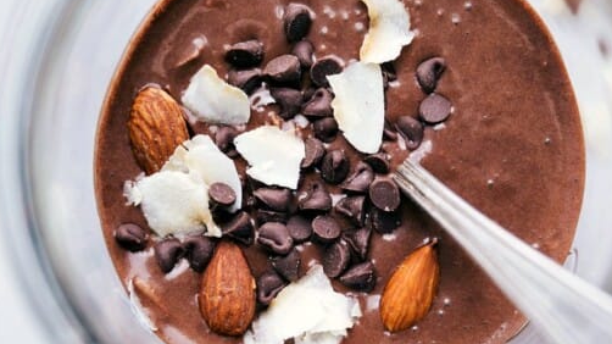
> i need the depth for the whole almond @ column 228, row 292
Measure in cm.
Estimated at 44.9 cm.
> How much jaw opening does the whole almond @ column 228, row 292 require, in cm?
Roughly 1.3 cm.
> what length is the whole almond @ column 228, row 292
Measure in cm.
I'd say 2.3 cm.
